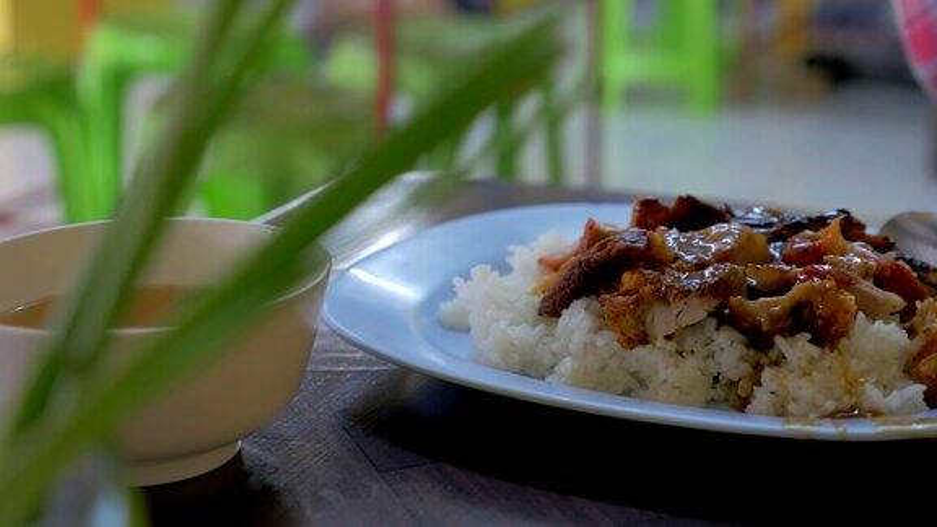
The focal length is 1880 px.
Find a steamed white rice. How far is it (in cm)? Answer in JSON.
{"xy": [679, 355], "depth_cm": 53.7}
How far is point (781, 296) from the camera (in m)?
0.536
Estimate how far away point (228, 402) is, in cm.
47.7
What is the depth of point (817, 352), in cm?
52.9
